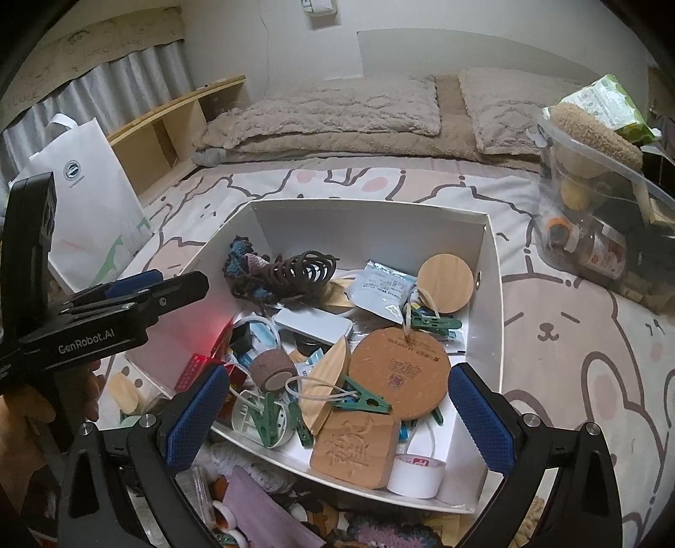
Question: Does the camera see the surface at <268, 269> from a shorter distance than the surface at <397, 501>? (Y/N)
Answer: N

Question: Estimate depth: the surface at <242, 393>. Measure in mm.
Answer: around 237 millimetres

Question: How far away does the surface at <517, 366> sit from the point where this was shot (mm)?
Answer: around 233 millimetres

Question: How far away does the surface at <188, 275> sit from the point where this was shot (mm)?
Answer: around 147 millimetres

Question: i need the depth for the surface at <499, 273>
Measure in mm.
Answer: around 179 millimetres

